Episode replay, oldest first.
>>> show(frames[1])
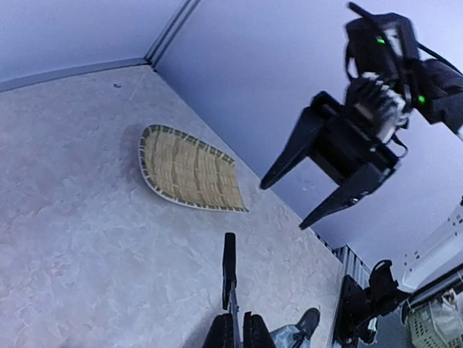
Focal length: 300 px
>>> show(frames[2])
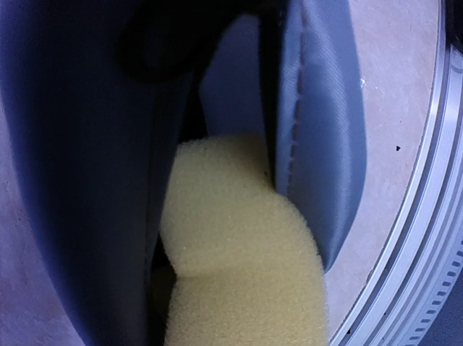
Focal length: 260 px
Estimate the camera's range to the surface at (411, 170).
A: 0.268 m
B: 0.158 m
B
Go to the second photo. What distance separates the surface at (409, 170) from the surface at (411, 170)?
0.003 m
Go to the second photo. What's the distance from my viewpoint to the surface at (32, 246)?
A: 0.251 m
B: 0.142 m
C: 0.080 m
B
